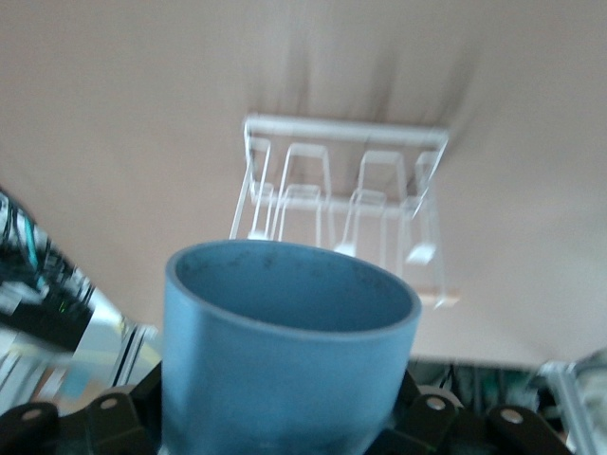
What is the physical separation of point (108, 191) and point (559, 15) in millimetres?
570

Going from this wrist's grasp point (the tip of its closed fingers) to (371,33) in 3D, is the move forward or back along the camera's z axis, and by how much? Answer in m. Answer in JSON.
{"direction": "forward", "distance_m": 0.164}

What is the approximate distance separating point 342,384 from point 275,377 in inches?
0.69

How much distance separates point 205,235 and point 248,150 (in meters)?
0.227

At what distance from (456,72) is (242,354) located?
356mm

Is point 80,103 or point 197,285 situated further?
point 80,103

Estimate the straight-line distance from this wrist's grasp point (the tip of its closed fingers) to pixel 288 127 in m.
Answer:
0.313

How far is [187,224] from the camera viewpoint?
595 millimetres

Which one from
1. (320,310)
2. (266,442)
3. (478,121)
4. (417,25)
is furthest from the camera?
(478,121)

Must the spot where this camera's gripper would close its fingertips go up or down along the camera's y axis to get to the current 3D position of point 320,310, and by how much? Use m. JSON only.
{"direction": "up", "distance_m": 0.029}

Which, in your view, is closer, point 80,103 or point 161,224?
point 80,103

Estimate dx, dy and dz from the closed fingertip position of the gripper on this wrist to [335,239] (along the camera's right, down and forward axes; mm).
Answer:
(57, -50, 428)

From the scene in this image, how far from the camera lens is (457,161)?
439 mm

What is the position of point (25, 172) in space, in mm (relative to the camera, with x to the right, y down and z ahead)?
(-408, -85, 528)

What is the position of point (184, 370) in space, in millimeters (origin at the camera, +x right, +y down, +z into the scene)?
(-33, 37, 98)

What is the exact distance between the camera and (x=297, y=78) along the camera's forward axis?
37.0 centimetres

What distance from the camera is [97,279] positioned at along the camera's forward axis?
793mm

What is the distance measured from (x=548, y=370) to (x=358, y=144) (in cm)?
95.4

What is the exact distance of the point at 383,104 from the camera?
38.5 centimetres

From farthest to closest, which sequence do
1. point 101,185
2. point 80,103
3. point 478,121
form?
point 101,185 > point 80,103 > point 478,121

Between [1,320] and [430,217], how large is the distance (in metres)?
0.869

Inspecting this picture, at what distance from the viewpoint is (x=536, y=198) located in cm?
47.6

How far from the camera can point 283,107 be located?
1.311 feet

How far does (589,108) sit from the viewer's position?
1.205 feet

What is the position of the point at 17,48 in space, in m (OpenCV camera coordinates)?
(-0.294, -0.186, 0.372)

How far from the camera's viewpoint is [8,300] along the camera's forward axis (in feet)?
2.527

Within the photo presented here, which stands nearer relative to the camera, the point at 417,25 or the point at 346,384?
the point at 346,384
